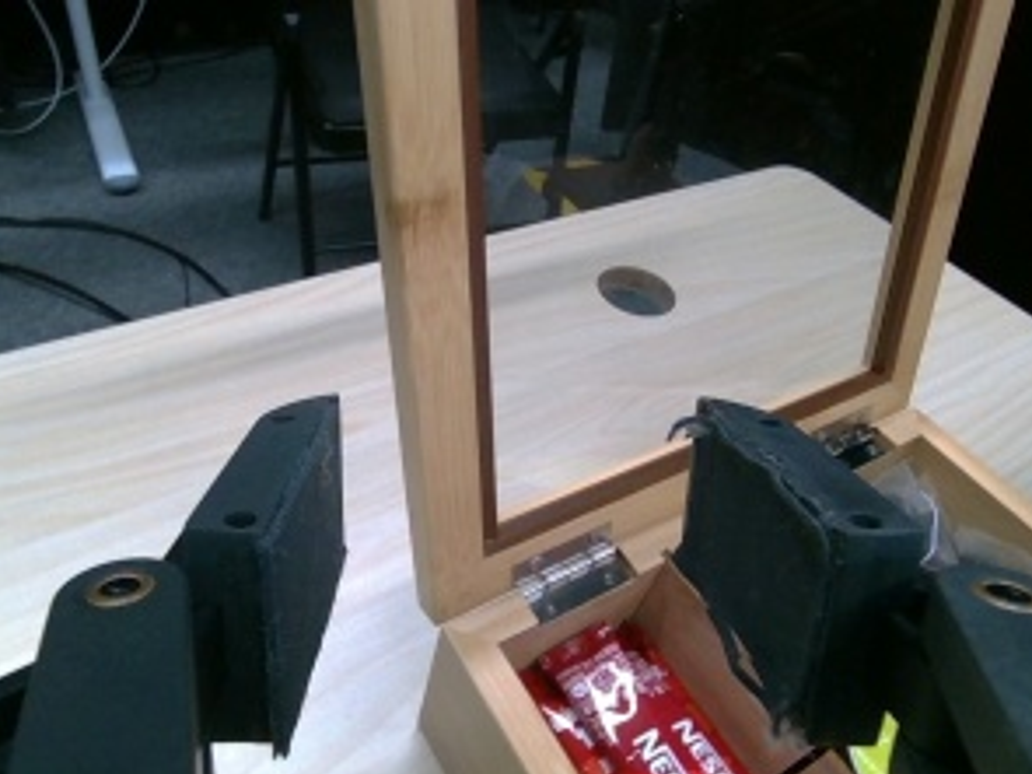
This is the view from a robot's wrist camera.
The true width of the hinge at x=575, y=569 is 0.02 meters.
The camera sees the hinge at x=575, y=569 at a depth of 0.24 meters.
